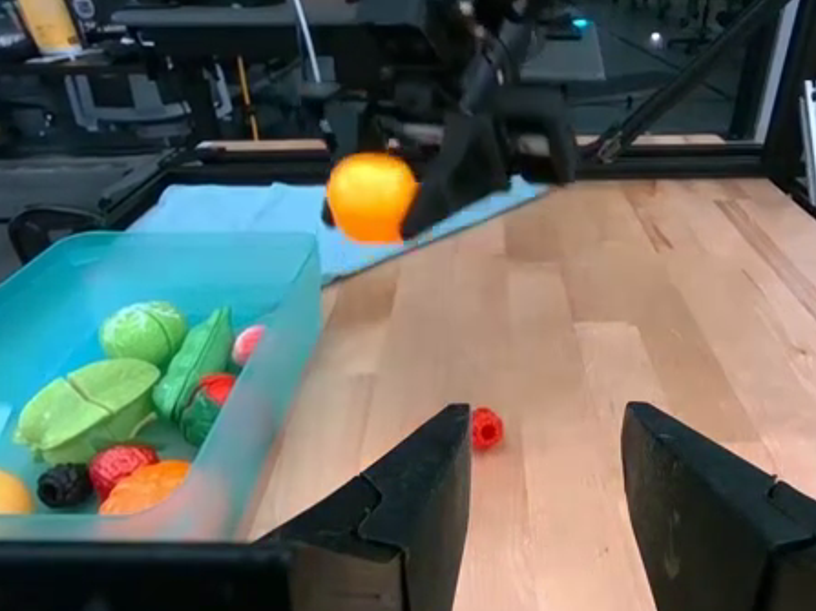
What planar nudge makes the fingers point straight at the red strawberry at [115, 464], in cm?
left: 19.8 cm, down: 10.7 cm
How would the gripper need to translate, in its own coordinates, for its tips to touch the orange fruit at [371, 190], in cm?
left: 7.9 cm, up: 1.6 cm, forward: 22.9 cm
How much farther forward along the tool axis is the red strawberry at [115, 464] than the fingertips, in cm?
15.1 cm
